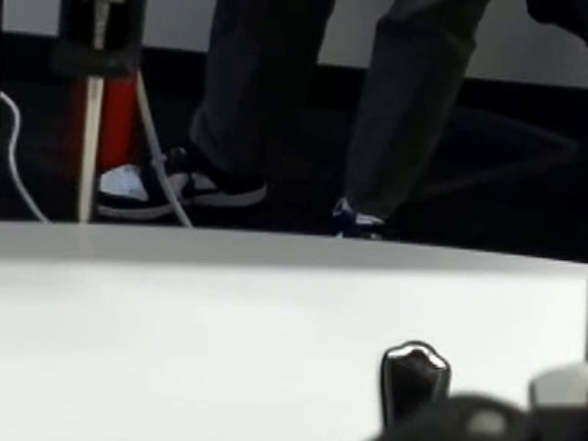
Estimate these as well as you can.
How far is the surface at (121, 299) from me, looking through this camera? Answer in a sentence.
It's roughly 349 millimetres from the lens.
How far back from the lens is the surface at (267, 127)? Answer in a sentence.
The depth is 1695 millimetres.
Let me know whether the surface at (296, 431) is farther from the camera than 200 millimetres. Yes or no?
Yes.
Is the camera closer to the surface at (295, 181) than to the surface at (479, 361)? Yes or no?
No.
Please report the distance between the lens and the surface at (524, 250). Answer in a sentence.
The depth is 1787 millimetres.
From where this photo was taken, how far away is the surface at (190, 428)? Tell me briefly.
Depth: 307 millimetres.
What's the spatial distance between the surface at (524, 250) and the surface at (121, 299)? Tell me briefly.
Estimated: 1502 millimetres.
